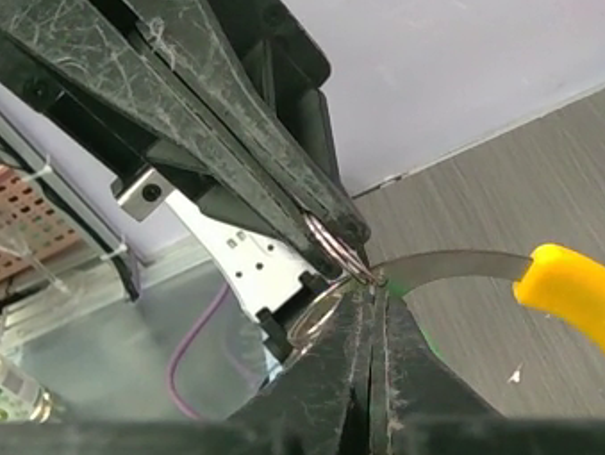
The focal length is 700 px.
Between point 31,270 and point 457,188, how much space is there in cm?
60.8

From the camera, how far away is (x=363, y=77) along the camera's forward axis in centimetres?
83.3

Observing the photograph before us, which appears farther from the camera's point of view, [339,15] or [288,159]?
[339,15]

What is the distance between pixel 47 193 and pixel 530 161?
1.834 ft

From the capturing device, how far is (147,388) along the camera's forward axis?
0.813 meters

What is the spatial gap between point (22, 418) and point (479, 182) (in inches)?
22.91

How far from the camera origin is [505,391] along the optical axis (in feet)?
2.017

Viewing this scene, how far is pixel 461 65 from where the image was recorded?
835 mm

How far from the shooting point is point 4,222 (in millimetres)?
914

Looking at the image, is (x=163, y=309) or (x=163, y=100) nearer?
(x=163, y=100)

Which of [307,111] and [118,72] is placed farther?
[307,111]

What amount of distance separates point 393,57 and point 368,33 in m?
0.046

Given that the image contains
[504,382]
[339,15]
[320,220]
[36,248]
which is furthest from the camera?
[36,248]

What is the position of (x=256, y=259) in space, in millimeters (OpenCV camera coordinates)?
(-36, 26, 582)

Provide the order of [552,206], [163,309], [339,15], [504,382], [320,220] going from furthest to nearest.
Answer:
1. [163,309]
2. [339,15]
3. [552,206]
4. [504,382]
5. [320,220]

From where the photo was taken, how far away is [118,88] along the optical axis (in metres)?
0.168

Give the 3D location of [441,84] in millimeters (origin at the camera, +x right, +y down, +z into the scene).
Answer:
(172, -176, 849)

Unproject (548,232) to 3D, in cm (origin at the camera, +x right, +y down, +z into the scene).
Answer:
(25.7, 0.5, 70.7)

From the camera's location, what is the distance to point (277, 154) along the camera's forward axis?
161mm

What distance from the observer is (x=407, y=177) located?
85.9 cm

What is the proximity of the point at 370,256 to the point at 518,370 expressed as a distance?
0.767ft

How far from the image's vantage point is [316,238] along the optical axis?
0.158 meters

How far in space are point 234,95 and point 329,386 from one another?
0.090 m
